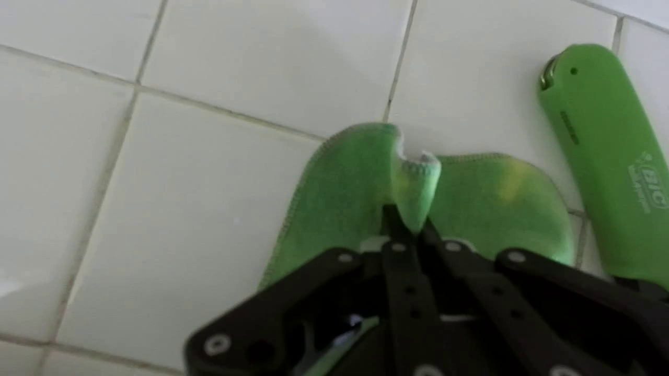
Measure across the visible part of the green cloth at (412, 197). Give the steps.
True size ≈ 12.4 cm
Opposite edges: (289, 207), (555, 187)
Apparent size = sqrt((555 - 289)^2 + (207 - 187)^2) = 267 px
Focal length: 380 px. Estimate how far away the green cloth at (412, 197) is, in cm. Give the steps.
Depth = focal length * true size / apparent size = 380 * 12.4 / 267 = 17.6 cm
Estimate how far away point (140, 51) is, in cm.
17.0
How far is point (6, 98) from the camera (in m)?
0.160
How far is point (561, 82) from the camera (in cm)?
18.0
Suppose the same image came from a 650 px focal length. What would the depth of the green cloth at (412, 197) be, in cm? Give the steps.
Depth = focal length * true size / apparent size = 650 * 12.4 / 267 = 30.2 cm
